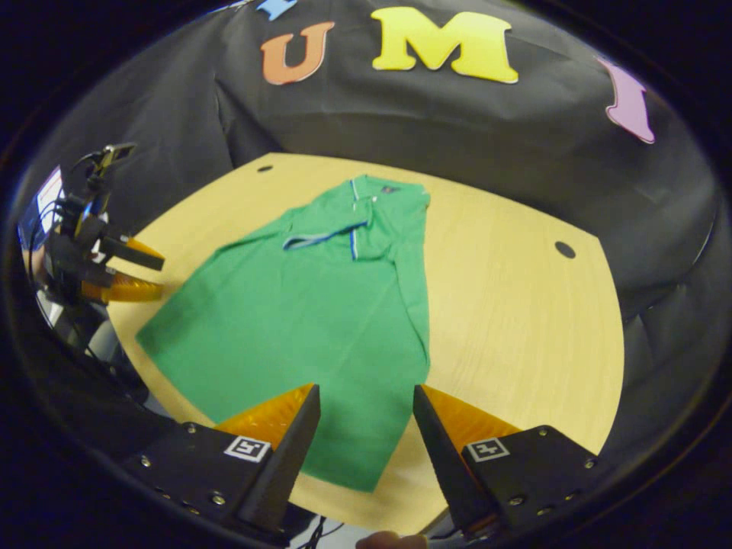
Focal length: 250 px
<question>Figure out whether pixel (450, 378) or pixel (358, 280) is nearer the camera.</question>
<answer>pixel (450, 378)</answer>
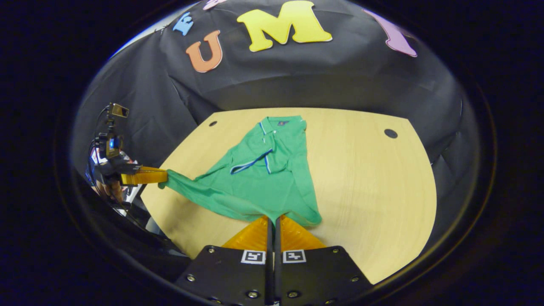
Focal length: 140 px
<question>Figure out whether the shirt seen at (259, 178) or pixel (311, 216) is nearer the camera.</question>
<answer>pixel (311, 216)</answer>
